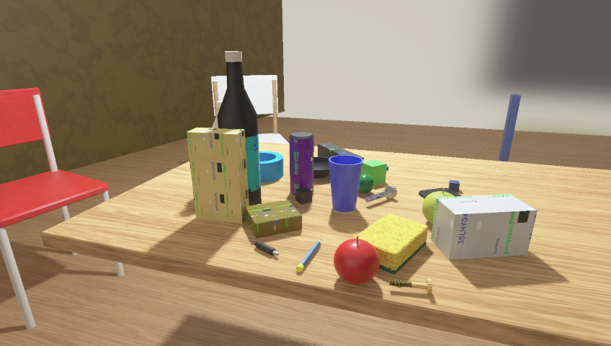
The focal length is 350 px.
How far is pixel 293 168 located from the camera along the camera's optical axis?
0.757 m

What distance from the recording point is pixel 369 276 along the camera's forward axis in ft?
1.526

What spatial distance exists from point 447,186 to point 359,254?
1.508 ft

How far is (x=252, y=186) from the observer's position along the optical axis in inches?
27.41

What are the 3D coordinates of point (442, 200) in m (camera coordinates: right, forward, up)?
(0.219, 0.565, -0.043)

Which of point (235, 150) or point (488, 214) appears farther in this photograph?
point (235, 150)

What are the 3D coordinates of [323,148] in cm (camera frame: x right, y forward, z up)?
(5.3, 101.1, 7.1)

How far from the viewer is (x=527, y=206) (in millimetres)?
541

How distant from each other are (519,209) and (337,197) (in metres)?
0.306

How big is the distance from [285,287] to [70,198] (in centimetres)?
128.0

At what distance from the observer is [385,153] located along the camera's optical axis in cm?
109.7

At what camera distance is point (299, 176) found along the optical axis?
29.80 inches

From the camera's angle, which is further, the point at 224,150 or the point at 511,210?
the point at 224,150

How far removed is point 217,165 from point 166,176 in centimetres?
33.6

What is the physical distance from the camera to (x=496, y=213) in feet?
1.714

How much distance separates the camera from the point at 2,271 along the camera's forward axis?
1711mm

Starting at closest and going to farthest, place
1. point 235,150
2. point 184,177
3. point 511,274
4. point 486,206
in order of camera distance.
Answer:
point 511,274, point 486,206, point 235,150, point 184,177

